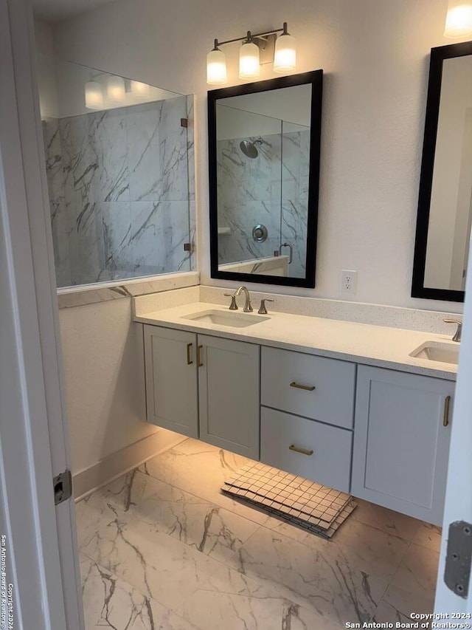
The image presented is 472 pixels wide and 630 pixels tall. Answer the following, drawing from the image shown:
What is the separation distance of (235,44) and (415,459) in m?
2.21

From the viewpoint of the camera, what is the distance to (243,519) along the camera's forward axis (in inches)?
86.4

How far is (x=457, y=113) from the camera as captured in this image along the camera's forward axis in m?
1.91

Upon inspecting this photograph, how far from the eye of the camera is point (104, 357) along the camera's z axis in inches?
95.0

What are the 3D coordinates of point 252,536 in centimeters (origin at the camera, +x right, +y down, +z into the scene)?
(7, 99, 208)

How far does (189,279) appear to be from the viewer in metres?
2.82

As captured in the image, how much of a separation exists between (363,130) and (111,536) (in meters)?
2.19

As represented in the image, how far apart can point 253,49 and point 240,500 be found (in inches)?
89.6

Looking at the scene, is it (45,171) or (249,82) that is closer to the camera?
(45,171)

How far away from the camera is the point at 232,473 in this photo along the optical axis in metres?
2.58

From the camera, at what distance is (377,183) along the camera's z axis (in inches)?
85.4

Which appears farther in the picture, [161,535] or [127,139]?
[127,139]

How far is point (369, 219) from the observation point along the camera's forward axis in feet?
7.29

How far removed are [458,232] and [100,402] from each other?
1902 millimetres

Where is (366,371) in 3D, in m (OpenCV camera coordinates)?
(0.50, 0.21, 1.77)

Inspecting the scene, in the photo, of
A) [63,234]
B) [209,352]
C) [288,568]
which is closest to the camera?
[288,568]

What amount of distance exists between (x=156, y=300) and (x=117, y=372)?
17.8 inches

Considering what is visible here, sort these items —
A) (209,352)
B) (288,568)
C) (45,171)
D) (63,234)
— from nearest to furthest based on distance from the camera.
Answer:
1. (45,171)
2. (288,568)
3. (209,352)
4. (63,234)

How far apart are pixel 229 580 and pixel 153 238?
1948mm

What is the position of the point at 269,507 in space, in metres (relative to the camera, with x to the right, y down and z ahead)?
(0.16, 0.94, 2.27)

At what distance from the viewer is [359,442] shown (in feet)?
6.00

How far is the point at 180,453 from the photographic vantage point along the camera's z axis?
9.21 feet

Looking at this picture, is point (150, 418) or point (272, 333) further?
point (150, 418)
